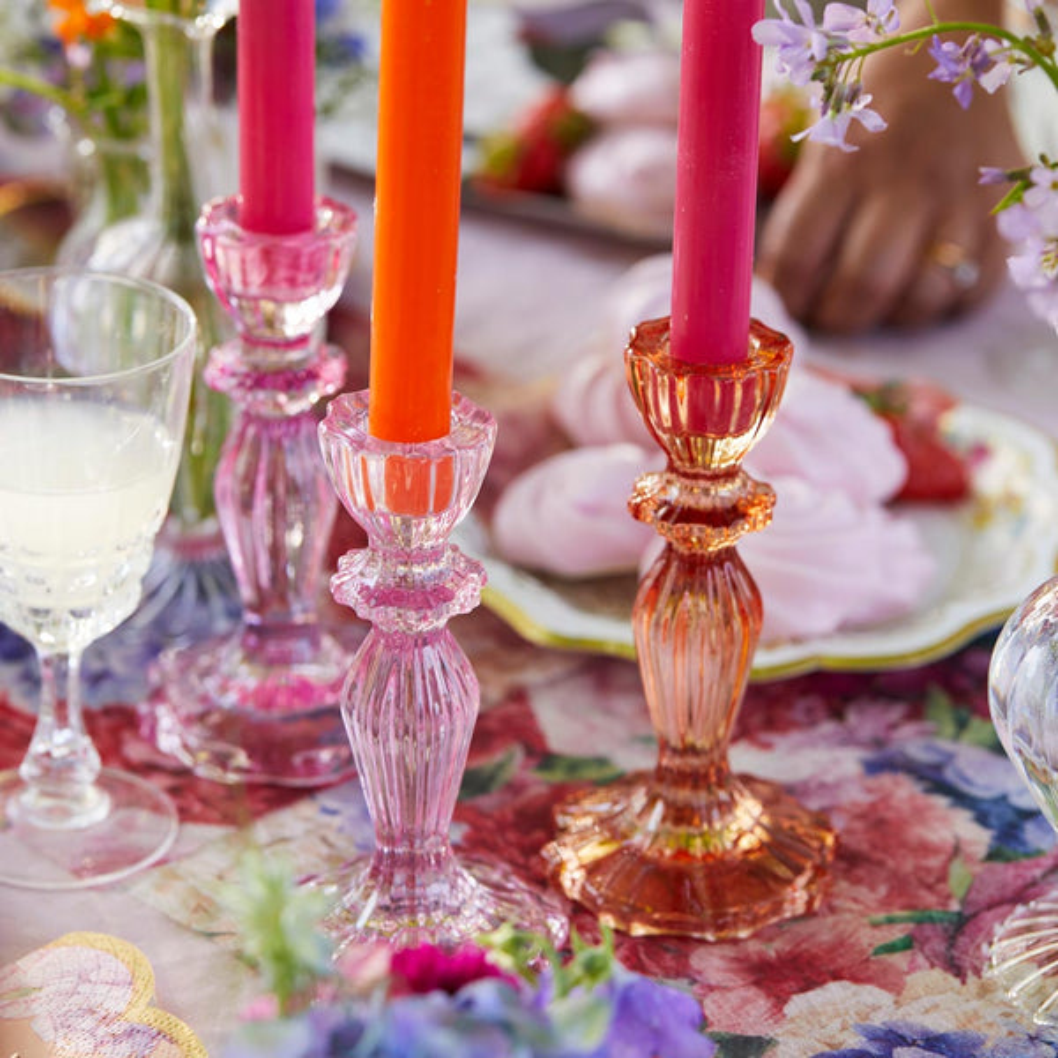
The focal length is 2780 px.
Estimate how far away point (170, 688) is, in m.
0.826
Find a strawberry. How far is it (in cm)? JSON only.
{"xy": [921, 438], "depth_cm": 96.1}
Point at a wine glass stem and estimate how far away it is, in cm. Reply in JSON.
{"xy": [60, 753], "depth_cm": 77.4}
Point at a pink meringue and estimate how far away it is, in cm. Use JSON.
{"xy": [829, 563], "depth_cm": 84.4}
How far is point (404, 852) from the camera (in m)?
0.709
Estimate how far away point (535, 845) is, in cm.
77.1
